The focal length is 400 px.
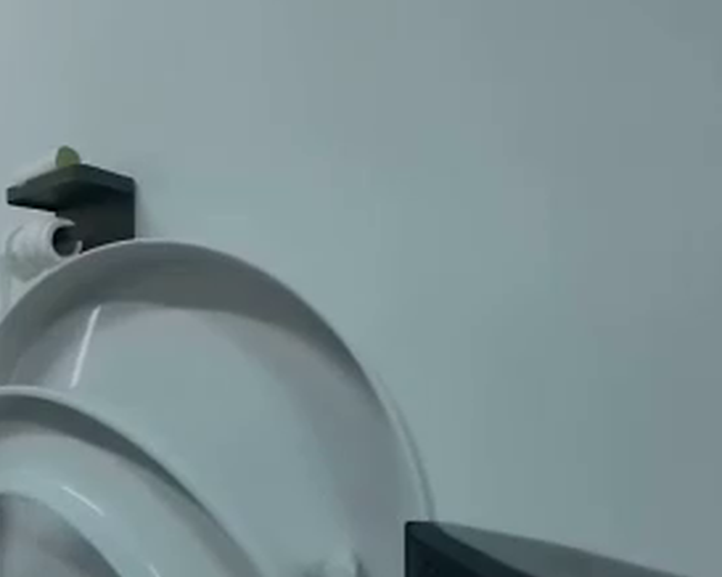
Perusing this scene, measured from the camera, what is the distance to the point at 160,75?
44.2cm

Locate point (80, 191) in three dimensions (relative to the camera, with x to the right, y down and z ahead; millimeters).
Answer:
(-315, -125, 387)

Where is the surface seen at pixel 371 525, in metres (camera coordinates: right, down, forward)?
(0.011, 0.108, 0.174)

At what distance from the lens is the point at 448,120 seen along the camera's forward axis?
1.233 ft

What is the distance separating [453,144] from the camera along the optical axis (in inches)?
14.72

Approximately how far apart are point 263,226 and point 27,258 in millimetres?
287

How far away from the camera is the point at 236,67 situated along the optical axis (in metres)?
0.420

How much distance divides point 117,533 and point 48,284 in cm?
17.9

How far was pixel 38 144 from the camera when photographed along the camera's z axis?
1.599ft

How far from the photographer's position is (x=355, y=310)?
384mm

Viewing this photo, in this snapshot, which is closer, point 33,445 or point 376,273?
point 33,445

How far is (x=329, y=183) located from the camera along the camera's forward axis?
1.296 ft

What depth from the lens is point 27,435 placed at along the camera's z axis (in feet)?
0.445

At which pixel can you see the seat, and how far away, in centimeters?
(72, 440), 13.2 centimeters

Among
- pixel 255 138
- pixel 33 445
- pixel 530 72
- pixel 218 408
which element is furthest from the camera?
pixel 255 138

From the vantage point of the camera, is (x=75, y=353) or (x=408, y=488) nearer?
(x=408, y=488)

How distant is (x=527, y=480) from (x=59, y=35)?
2.874 ft

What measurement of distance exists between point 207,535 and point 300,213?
324mm
